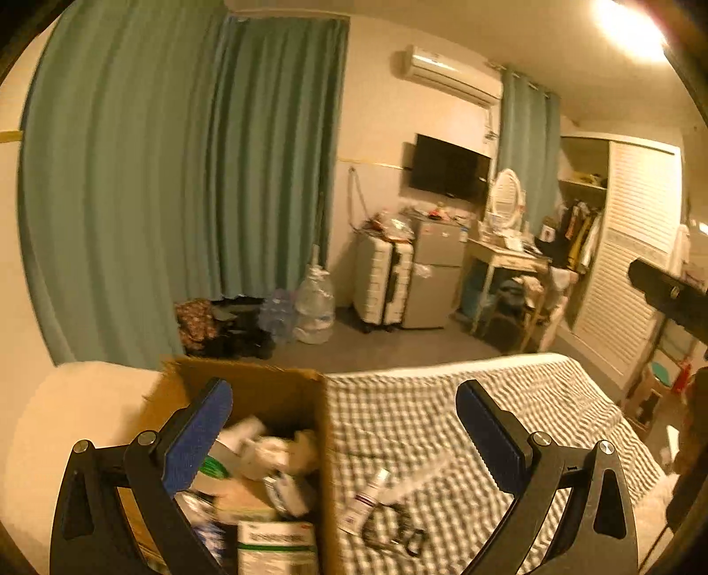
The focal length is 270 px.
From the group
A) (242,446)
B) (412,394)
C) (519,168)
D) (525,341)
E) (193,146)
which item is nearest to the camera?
(242,446)

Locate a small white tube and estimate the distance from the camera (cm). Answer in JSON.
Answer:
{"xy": [364, 495], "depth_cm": 31.3}

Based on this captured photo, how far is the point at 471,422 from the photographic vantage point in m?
0.09

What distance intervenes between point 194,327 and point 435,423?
139.0cm

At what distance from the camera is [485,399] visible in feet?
0.29

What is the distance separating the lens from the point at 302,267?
2.02 m

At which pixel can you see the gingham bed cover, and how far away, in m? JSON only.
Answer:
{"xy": [442, 424], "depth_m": 0.438}

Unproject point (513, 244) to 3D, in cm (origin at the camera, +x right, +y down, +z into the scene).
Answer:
(132.8, -44.4, 179.2)

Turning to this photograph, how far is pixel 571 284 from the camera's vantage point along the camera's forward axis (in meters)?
1.34

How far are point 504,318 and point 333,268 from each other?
4.588ft

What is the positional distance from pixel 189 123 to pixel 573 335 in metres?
3.29

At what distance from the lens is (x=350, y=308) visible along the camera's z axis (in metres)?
2.10

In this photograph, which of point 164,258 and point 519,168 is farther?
point 519,168

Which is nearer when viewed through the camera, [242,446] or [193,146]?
[242,446]

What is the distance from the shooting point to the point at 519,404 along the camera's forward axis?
473 mm

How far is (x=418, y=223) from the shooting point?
5.380 ft

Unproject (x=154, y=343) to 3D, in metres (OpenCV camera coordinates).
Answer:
(-0.815, 0.180, 0.957)

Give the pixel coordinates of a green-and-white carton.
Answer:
(277, 546)

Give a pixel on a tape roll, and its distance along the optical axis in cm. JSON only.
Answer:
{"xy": [212, 464], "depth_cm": 26.6}

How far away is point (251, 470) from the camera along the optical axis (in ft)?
0.90

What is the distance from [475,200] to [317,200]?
4.075 feet
